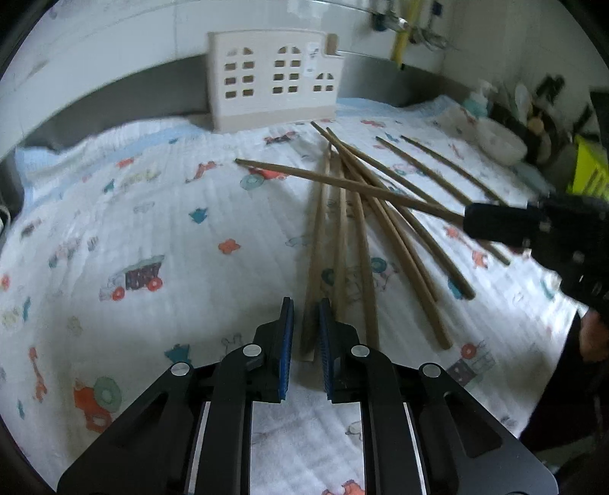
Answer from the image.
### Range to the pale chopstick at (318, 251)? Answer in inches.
about 6.0 in

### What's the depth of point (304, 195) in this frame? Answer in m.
about 0.191 m

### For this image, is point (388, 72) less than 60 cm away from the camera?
yep

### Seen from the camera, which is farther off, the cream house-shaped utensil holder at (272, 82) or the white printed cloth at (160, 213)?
the cream house-shaped utensil holder

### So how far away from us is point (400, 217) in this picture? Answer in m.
about 0.181 m

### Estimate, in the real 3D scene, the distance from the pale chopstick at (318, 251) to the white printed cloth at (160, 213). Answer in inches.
about 5.3 in

